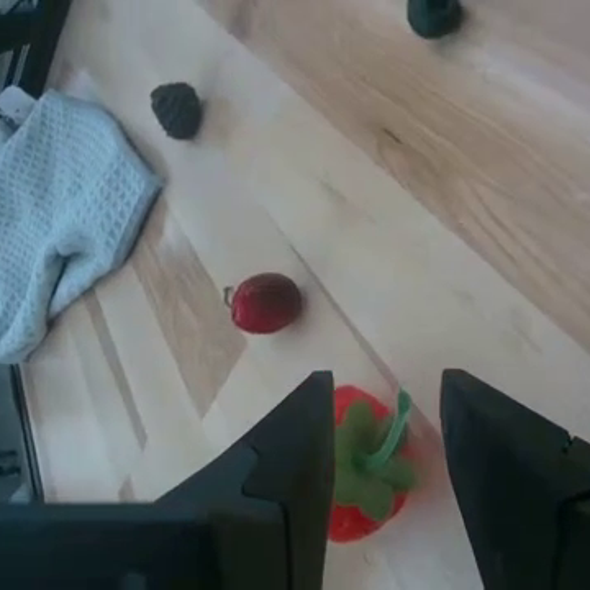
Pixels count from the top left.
<question>Can you tell how far the strawberry at x=361, y=467 is from the camera?
Options: 27 cm | 13 cm</question>
<answer>13 cm</answer>
<question>how far to strafe and how far to raise or lower to aim at the strawberry at x=361, y=467
Options: left by 0 cm / up by 3 cm | left by 0 cm / down by 3 cm</question>
<answer>left by 0 cm / down by 3 cm</answer>
